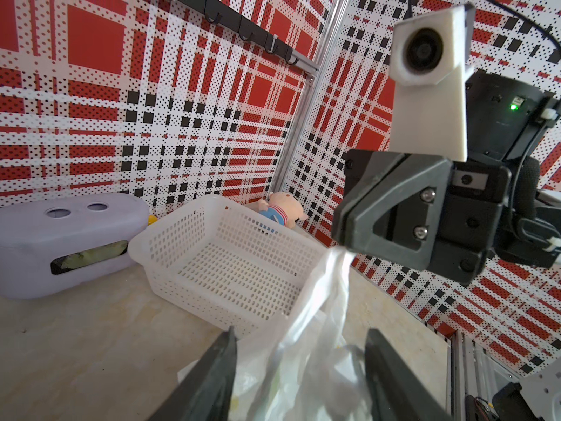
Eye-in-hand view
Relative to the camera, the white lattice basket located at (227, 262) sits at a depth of 57.4 cm.
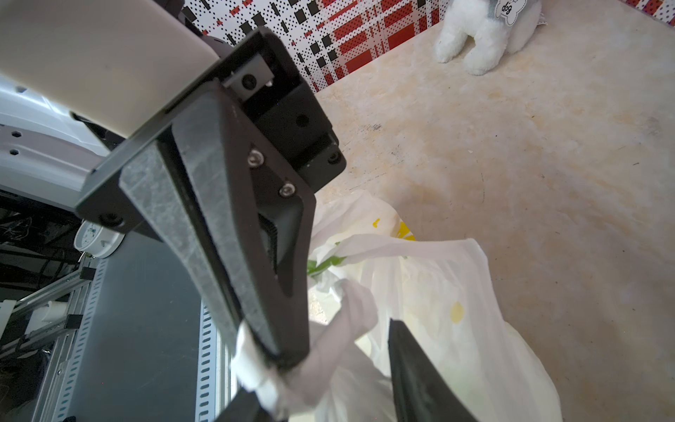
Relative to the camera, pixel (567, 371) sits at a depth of 25.0 cm.
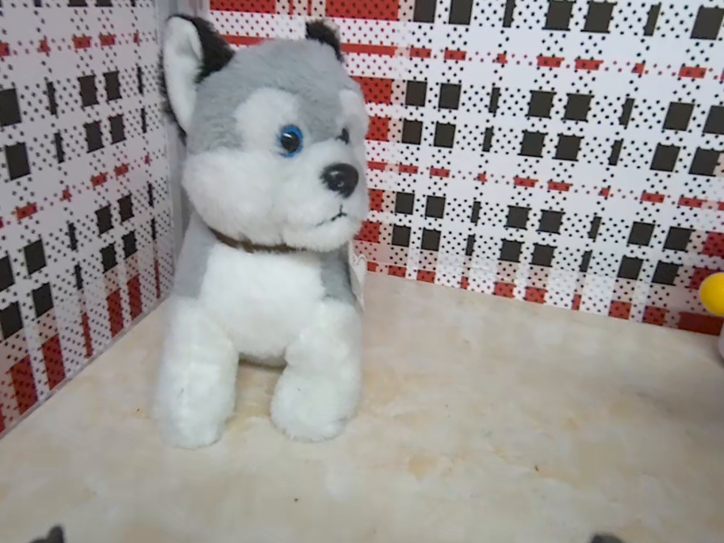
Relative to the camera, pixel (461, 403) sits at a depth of 38.6 cm.
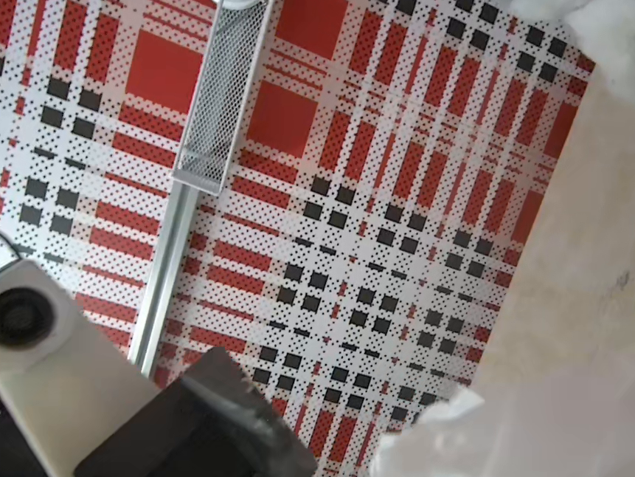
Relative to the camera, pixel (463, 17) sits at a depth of 62.4 cm.
